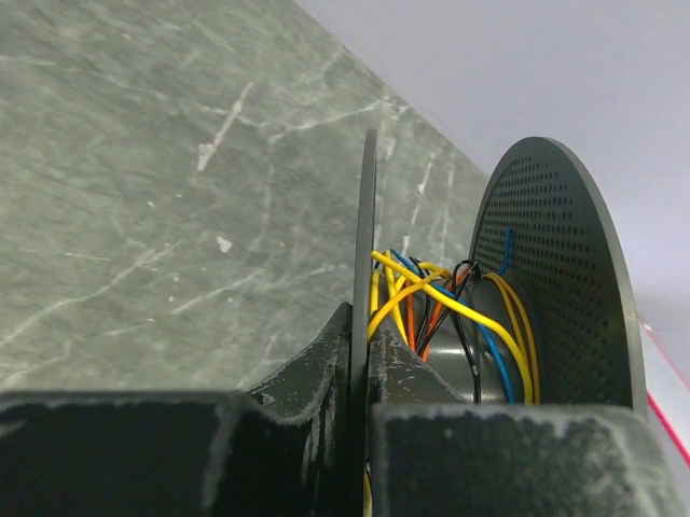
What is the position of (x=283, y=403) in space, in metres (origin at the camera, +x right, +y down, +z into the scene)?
(-0.010, 0.023, 0.075)

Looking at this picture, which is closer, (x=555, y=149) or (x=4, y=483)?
(x=4, y=483)

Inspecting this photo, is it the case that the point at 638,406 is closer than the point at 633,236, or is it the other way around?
the point at 638,406

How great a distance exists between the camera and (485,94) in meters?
0.516

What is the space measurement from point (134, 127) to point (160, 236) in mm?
87

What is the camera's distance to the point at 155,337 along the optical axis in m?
0.355

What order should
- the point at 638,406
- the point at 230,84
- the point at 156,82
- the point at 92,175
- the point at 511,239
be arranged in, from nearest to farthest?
the point at 638,406 < the point at 511,239 < the point at 92,175 < the point at 156,82 < the point at 230,84

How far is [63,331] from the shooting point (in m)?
0.325

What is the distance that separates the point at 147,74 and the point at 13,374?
0.239 m

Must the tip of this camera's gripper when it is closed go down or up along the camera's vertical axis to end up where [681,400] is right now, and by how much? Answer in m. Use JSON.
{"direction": "down", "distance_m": 0.160}

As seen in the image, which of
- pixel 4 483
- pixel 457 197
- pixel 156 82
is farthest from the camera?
pixel 457 197

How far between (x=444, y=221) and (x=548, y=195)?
41.3cm

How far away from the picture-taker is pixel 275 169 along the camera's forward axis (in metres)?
0.439

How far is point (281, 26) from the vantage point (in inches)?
18.60

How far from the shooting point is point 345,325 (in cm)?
12.3

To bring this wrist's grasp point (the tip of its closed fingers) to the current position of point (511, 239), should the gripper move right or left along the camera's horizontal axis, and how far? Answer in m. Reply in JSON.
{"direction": "right", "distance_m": 0.059}

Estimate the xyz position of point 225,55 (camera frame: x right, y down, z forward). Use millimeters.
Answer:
(-106, -183, 430)

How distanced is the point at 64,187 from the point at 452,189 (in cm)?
41.0

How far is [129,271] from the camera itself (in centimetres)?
35.4

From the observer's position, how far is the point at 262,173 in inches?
16.93

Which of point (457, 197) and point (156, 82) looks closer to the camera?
point (156, 82)

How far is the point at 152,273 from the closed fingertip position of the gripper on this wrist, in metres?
0.261

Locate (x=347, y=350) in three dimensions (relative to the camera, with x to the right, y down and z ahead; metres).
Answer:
(0.001, 0.021, 0.106)

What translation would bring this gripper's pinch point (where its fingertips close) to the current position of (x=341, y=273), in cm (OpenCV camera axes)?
(-1.0, -0.4, 31.1)

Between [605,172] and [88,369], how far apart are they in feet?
1.913

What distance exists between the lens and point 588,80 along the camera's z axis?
0.458m

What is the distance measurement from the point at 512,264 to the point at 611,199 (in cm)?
51.8
